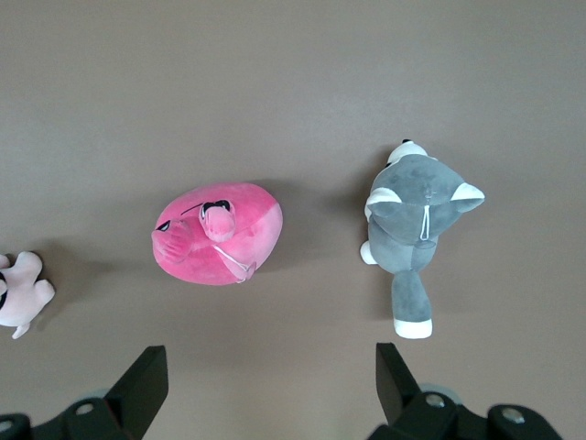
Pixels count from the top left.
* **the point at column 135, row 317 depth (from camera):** 62.9 centimeters
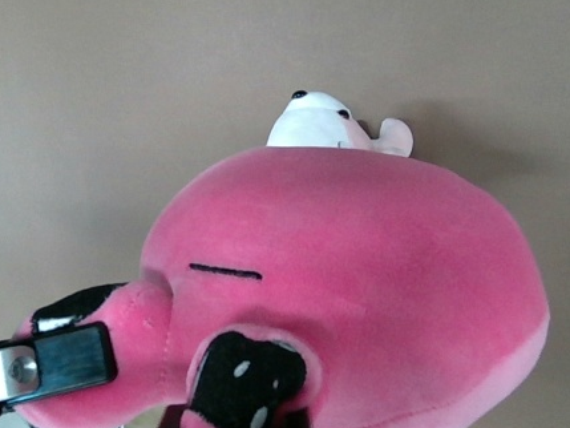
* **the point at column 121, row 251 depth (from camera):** 86.0 centimeters
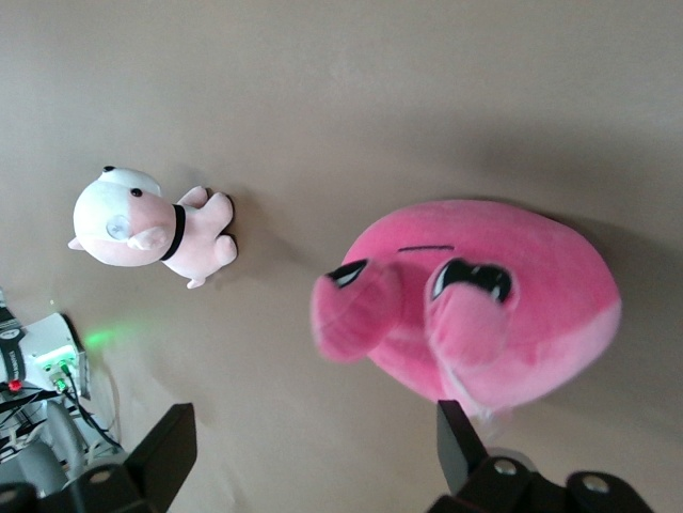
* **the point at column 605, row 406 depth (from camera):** 31.9 centimeters
